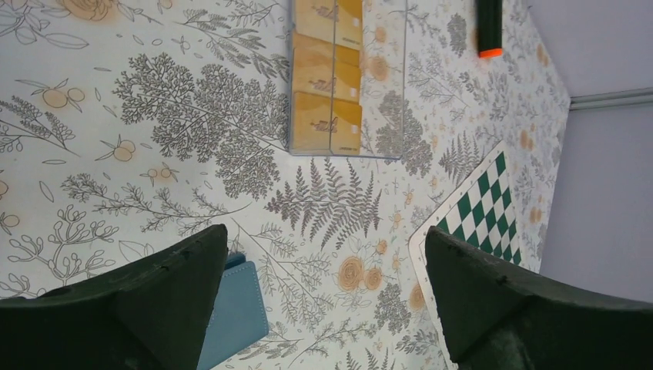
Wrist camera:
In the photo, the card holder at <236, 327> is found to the left of the gripper.
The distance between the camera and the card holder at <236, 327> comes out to twenty-seven centimetres.
